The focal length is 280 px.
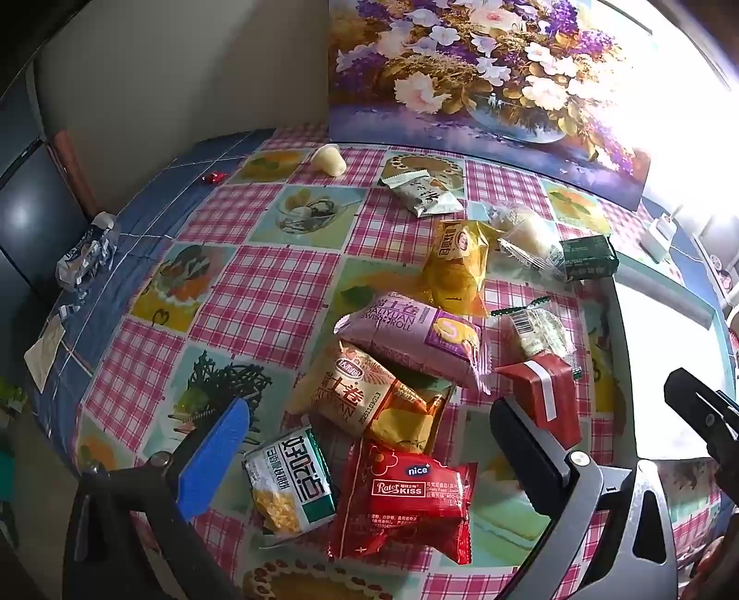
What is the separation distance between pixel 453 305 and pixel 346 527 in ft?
0.546

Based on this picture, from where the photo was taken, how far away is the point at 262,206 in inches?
13.12

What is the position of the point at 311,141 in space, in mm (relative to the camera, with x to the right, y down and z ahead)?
(-104, -323, 442)

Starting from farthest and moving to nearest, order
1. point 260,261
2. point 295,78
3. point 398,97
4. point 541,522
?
point 295,78 → point 398,97 → point 260,261 → point 541,522

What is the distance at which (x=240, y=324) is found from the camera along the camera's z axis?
0.237 meters

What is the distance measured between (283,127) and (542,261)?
0.575m

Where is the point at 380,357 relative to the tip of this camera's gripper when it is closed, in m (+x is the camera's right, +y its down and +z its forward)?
(0.008, -0.008, 0.053)

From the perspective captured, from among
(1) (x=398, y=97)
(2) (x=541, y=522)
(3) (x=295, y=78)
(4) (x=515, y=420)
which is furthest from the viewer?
(3) (x=295, y=78)

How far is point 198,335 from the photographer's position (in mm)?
233

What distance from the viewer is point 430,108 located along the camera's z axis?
35.1 cm

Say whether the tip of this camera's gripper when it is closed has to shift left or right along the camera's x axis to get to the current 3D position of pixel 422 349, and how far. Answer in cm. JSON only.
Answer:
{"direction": "right", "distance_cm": 3.4}

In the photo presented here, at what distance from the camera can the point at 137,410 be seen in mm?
191

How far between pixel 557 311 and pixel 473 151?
30.4 cm

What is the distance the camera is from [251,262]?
278 millimetres

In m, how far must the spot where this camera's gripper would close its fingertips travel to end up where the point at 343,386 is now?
0.038

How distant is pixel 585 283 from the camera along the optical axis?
0.803 feet

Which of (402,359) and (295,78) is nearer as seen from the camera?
(402,359)

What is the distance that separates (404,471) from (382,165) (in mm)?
386

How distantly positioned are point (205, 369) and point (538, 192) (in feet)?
1.538

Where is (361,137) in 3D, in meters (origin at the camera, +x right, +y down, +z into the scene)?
(-0.011, -0.305, 0.412)

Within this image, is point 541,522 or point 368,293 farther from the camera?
point 368,293

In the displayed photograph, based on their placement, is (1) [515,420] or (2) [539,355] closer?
(1) [515,420]

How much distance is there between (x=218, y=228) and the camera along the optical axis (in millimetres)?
317

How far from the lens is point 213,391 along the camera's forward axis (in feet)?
0.669

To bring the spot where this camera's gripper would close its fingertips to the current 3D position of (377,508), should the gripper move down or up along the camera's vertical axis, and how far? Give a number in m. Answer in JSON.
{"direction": "down", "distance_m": 0.062}

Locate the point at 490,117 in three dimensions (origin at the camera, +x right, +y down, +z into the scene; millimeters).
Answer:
(191, -312, 331)

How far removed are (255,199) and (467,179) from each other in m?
0.295
